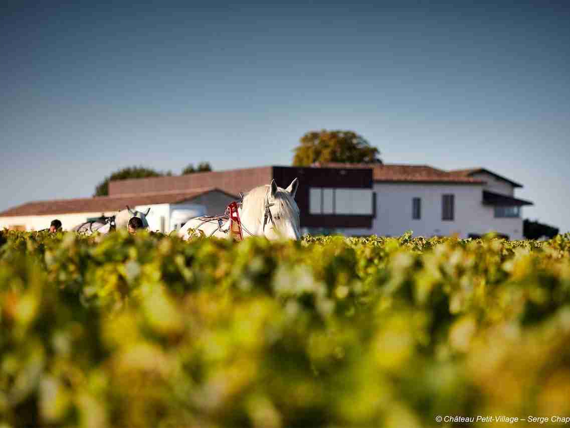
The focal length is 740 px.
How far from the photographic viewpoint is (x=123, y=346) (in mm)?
2768

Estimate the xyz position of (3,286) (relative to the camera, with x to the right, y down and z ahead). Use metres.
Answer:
(-1.51, 0.39, 3.98)

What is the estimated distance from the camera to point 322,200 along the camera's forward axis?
208ft

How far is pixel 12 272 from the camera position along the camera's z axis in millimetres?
4201

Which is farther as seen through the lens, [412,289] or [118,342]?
[412,289]

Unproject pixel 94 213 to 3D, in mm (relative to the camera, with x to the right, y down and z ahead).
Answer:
(-16163, -42, 62705)

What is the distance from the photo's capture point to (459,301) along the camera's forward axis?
431 cm

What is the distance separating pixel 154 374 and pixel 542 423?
1.33m

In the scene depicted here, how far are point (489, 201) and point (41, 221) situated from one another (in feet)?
142

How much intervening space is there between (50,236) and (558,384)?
26.0ft

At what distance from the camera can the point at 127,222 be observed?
19.1 meters

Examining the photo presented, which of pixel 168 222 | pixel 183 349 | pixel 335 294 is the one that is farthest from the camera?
pixel 168 222

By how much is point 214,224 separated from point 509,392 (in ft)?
39.3

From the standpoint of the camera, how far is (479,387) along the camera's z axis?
2.31 meters

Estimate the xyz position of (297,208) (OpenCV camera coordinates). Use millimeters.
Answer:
(203, -81, 11889)

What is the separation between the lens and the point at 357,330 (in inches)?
107

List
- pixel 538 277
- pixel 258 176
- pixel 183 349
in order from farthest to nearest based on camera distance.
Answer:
pixel 258 176, pixel 538 277, pixel 183 349

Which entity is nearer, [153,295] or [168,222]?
[153,295]

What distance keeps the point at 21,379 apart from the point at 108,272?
2.31 metres

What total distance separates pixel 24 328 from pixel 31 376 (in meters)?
0.30

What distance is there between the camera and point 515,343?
251 cm

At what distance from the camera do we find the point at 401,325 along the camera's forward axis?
2.49 metres

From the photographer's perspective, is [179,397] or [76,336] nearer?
[179,397]
